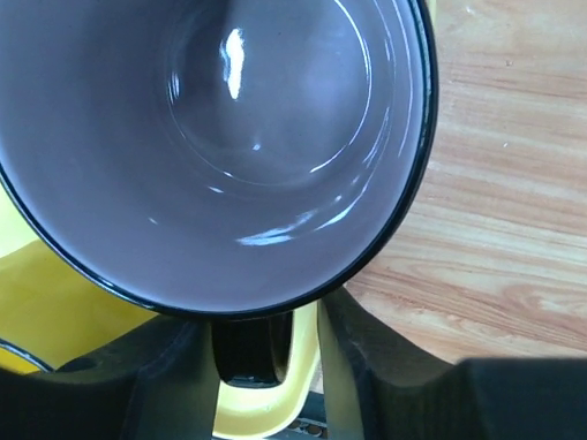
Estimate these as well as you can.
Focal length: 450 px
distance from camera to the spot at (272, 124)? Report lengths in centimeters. Approximately 13.8 centimeters.
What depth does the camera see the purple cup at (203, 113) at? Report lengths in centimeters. 13.7 centimeters or so.
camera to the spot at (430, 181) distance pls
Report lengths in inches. 6.7 inches.
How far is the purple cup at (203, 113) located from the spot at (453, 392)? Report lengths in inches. Approximately 4.6 inches.
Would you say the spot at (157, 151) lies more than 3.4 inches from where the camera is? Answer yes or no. yes
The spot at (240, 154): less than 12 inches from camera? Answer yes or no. yes
